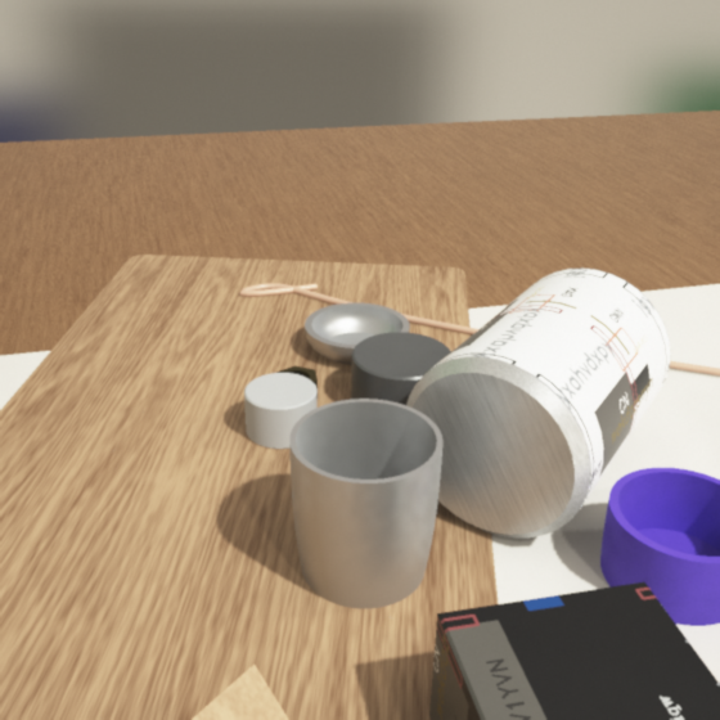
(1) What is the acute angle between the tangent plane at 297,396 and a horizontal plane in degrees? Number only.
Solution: 1
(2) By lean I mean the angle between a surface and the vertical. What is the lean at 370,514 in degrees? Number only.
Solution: 1
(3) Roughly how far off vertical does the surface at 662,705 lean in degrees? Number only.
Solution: 90
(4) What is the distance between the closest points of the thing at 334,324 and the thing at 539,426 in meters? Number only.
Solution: 0.060
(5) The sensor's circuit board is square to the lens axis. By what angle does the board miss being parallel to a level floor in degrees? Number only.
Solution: 62
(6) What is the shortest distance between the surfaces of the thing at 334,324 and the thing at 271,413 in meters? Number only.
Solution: 0.044
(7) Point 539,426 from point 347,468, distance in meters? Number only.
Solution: 0.073
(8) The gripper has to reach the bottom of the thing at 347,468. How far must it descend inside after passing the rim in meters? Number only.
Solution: 0.046
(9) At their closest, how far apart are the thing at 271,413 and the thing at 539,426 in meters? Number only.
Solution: 0.056
